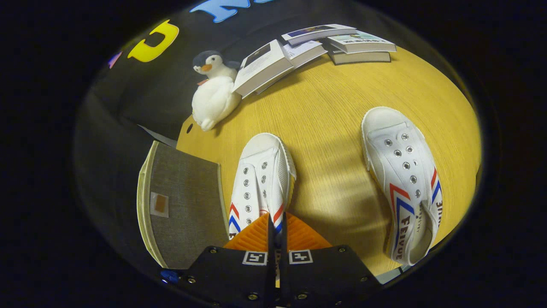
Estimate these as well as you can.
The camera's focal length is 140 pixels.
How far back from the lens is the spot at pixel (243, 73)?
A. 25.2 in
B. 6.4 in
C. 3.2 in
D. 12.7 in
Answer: D.
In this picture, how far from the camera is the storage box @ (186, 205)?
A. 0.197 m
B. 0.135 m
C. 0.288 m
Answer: A.
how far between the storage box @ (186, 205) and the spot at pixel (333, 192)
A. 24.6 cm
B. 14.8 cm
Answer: A.
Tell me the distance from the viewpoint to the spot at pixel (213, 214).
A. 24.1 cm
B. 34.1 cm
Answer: A.
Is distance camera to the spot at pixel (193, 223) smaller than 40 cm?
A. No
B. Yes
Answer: B.
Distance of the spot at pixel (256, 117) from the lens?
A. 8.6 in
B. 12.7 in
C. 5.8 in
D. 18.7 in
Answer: B.
